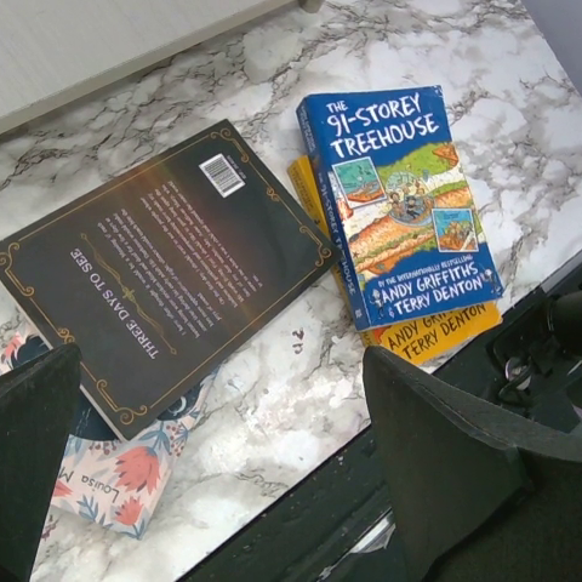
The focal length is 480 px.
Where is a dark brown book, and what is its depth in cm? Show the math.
Position in the image: (159, 272)
Endpoints: (105, 184), (233, 351)
Size in the image = sqrt((233 - 105)^2 + (351 - 184)^2) = 210 px
Real size: about 14.4 cm
Distance from the camera = focal length * real size / size in the image = 480 * 14.4 / 210 = 32.9 cm
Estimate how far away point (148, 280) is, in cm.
31.9
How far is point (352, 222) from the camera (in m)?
0.372
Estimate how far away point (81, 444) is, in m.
0.292
